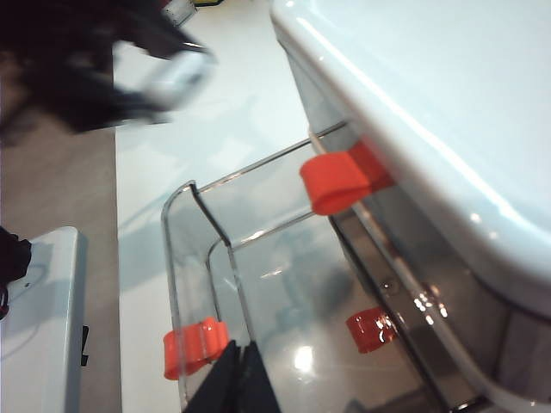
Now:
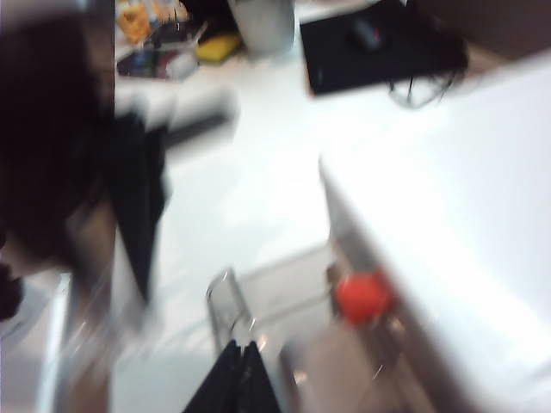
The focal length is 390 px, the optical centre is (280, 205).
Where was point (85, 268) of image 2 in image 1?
moved
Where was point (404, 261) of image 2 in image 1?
[390, 103]
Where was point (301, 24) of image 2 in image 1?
out of view
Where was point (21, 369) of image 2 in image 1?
[32, 330]
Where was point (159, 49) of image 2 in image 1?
out of view
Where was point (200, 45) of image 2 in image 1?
out of view
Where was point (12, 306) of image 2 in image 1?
[19, 268]
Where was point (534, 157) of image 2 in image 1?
out of view
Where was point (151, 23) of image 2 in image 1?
out of view
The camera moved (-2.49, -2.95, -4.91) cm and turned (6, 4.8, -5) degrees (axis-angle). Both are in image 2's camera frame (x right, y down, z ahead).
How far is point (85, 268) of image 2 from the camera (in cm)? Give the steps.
In image 1: it moved, so can't triangulate
Depth ≈ 17.0 cm
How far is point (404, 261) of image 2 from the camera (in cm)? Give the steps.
In image 1: (390, 103)
Lens distortion: small
Corrected for the turn = (390, 103) rotated by (-6, -4.8, 5) degrees = (360, 155)
Shift in y = 155 - 261 = -106 px
Pixels from centre = 155 - 205 = -50 px
Depth = (focal length · move down - pixels from centre · move ahead) / shift = (390 · (-2.95) - (-50) · (-4.91)) / (-106) = (-1150.5 - 245.5) / (-106) = -1396 / (-106) = 13.2 cm
